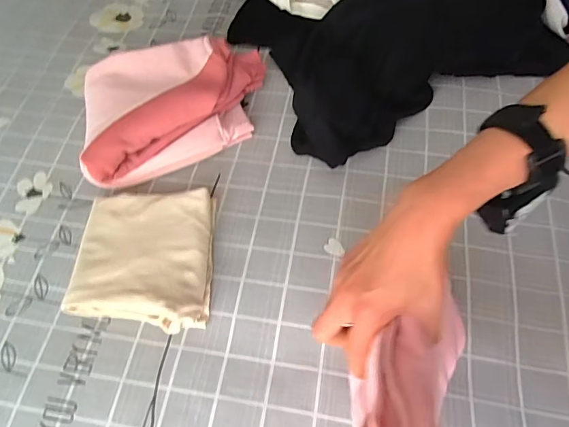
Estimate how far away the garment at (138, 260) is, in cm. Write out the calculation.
Endpoints: (61, 302), (210, 301)
Real size: about 19.7 cm
Apparent size = sqrt((210 - 61)^2 + (302 - 301)^2) = 149 px
Focal length: about 410 px
Distance from the camera = focal length * real size / apparent size = 410 * 19.7 / 149 = 54.2 cm
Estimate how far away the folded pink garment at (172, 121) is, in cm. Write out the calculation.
Endpoints: (85, 112), (264, 77)
Real size: about 28.8 cm
Apparent size = sqrt((264 - 85)^2 + (112 - 77)^2) = 182 px
Distance from the camera = focal length * real size / apparent size = 410 * 28.8 / 182 = 64.9 cm
